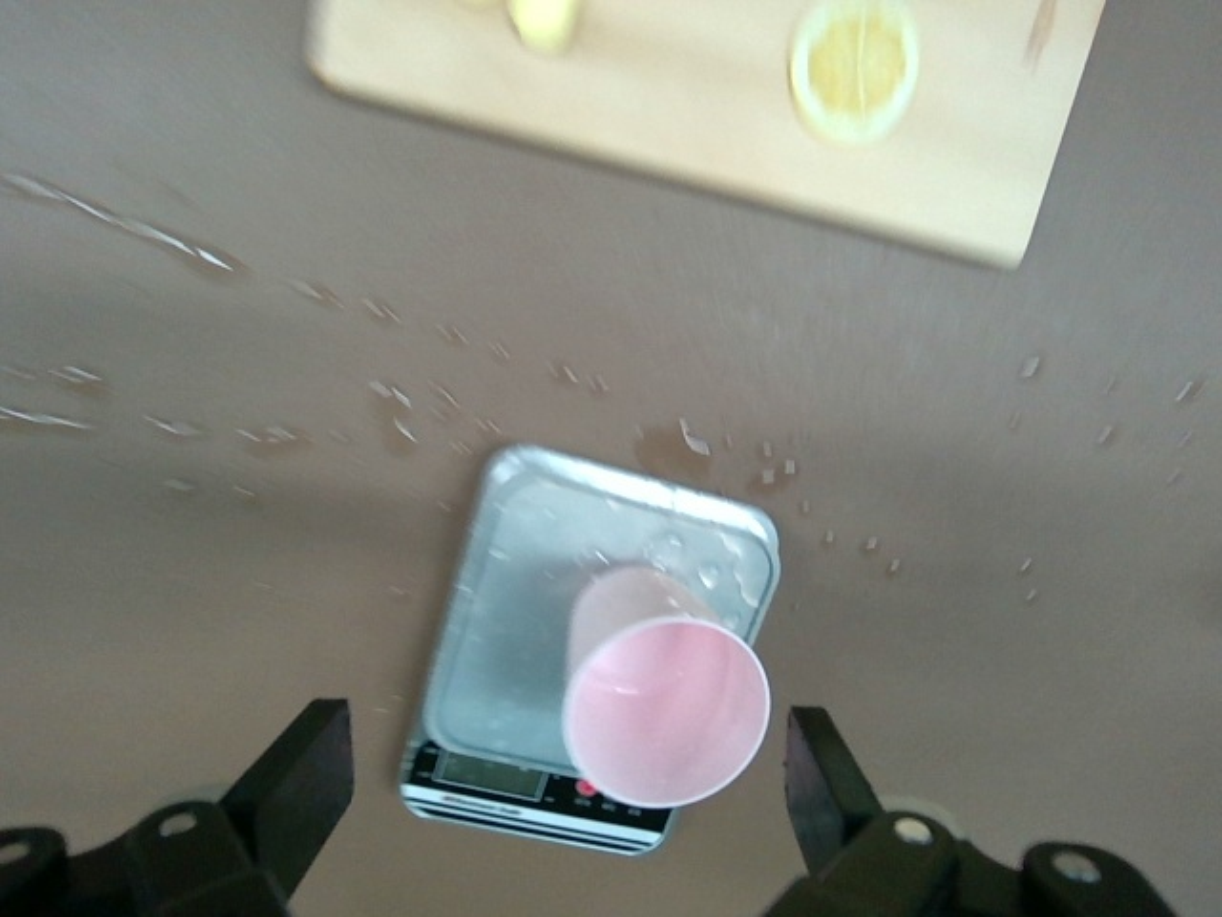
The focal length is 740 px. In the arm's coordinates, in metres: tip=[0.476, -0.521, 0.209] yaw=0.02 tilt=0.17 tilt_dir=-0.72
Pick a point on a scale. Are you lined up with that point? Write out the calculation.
Scale: pixel (558, 520)
Where the gripper would land: (544, 528)
Offset right in the image ≈ 0.006 m
Offset up in the image ≈ 0.003 m
Image right, in the arm's axes = (cos(yaw), sin(yaw)) = (cos(0.02), sin(0.02)) = (1.000, 0.020)
Image up, in the arm's axes = (-sin(yaw), cos(yaw)) = (-0.020, 1.000)
Move = offset right * image right + offset up * image up = 0.006 * (1.000, 0.020) + 0.003 * (-0.020, 1.000) = (0.006, 0.003) m
Goal = tip + move = (0.476, -0.521) + (0.006, 0.003) = (0.482, -0.518) m
Distance to move = sqrt(0.006^2 + 0.003^2) = 0.007 m
Lined up (within 0.02 m)? 0.007 < 0.02, so yes
